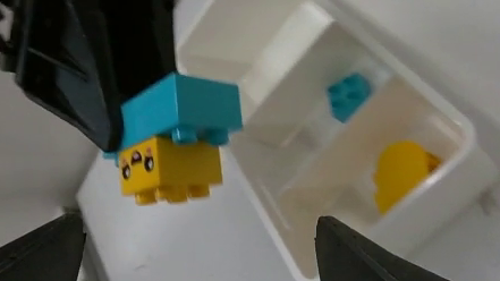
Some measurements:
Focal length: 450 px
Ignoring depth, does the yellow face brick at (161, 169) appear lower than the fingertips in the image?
No.
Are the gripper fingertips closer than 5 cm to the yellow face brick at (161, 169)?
Yes.
